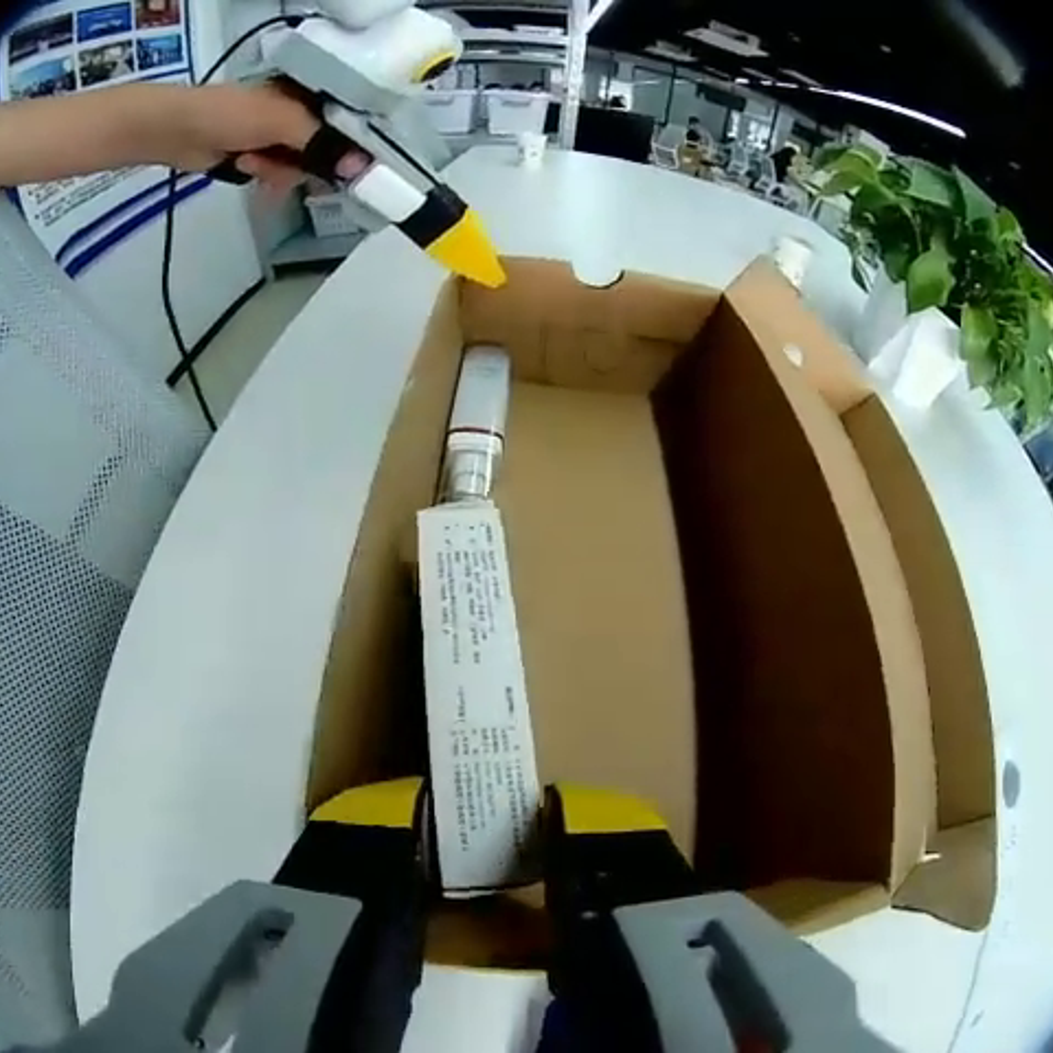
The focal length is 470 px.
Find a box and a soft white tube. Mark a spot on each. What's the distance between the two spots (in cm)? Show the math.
Box: at (755, 659), depth ~ 16.6 cm
Soft white tube: at (481, 393), depth ~ 23.2 cm
Difference across the image ~ 17.2 cm
Depth difference = 23.2 - 16.6 = 6.6 cm
Straight-line distance = sqrt(difference across the image**2 + depth difference**2) = sqrt(17.2**2 + 6.6**2) = 18.4 cm
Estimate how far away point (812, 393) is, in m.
0.228
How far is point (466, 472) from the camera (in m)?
0.204
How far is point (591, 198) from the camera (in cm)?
58.1
